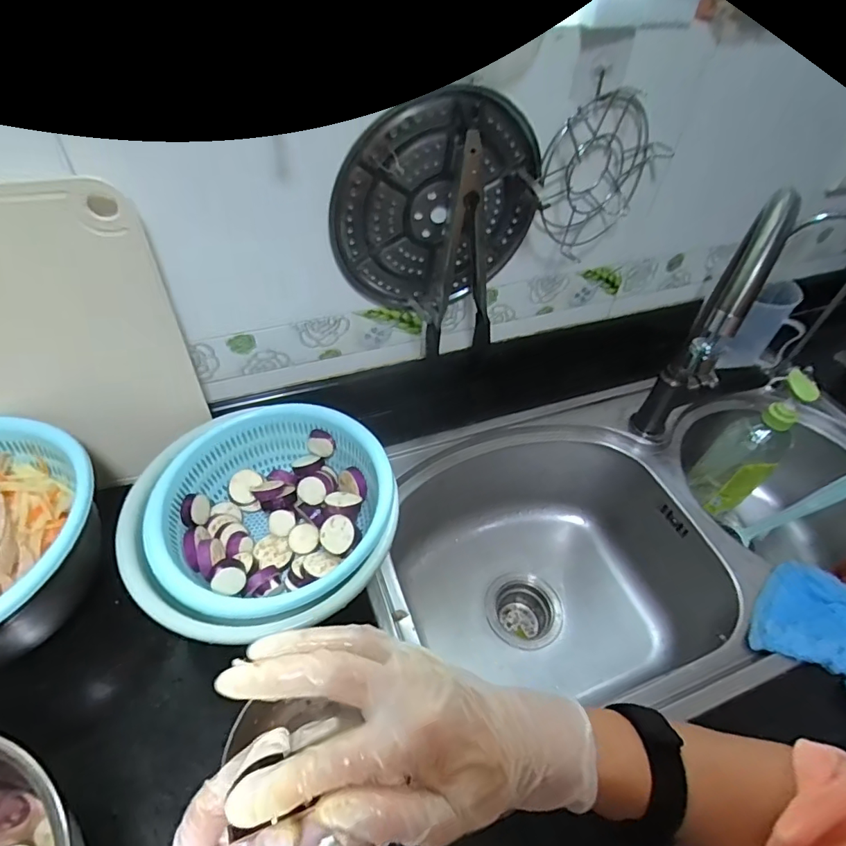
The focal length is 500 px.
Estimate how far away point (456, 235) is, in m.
0.527
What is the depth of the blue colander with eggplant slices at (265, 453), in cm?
50.9
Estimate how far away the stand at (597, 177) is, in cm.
55.2
